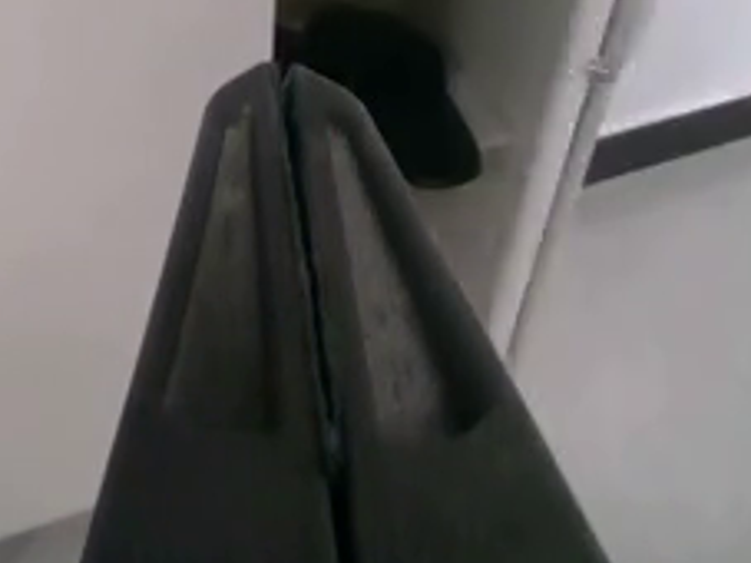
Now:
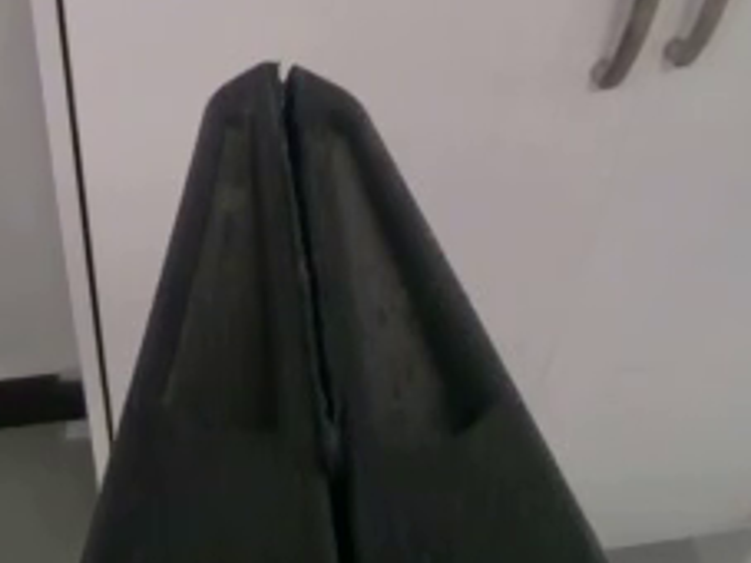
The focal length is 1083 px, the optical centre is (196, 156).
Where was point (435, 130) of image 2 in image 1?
[110, 23]
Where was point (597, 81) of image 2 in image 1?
out of view
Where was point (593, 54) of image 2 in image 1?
out of view
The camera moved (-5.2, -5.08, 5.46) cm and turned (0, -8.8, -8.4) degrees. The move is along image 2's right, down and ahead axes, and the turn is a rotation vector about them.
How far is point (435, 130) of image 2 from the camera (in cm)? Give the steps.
Match in image 1: (110, 23)
Lens distortion: small
Without the rotation = (110, 23) rotated by (0, 8.8, 8.4) degrees = (296, 24)
Parallax in x = 296 - 435 = -139 px
Pixels from centre = 296 - 196 = 100 px
Depth = (focal length · move right - pixels from centre · move ahead) / parallax = (1083 · (-5.2) - 100 · 5.46) / (-139) = (-5631.6 - 546) / (-139) = -6177.6 / (-139) = 44.4 cm
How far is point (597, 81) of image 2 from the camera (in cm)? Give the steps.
Match in image 1: out of view, so can't triangulate
Depth ≈ 43.9 cm
